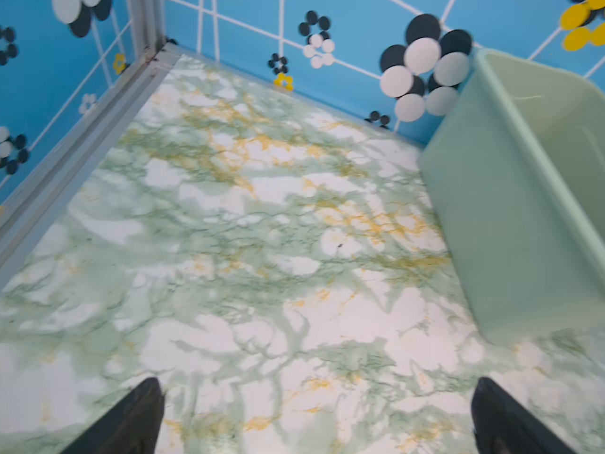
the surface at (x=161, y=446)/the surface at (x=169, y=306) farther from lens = The surface at (x=169, y=306)
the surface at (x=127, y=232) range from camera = 0.365 metres
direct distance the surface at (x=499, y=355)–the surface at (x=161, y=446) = 0.402 metres
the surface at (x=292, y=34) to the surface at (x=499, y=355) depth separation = 0.105 metres
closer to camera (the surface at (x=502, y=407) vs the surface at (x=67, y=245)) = The surface at (x=502, y=407)
